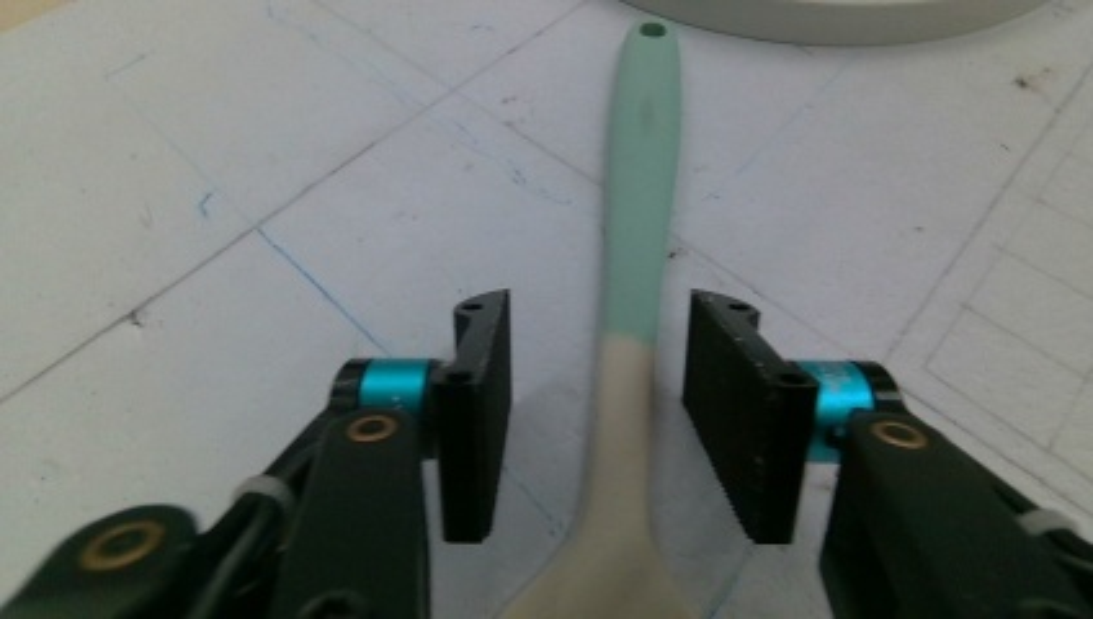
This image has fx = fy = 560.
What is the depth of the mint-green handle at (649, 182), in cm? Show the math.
Actual span: about 1.6 cm
Edges: (607, 180), (673, 184)
Apparent span = sqrt((673 - 607)^2 + (184 - 180)^2) = 66 px
Distance from the camera = focal length * actual span / apparent span = 560 * 1.6 / 66 = 13.6 cm
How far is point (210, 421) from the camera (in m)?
0.108
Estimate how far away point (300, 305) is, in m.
0.121
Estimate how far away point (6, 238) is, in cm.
13.2
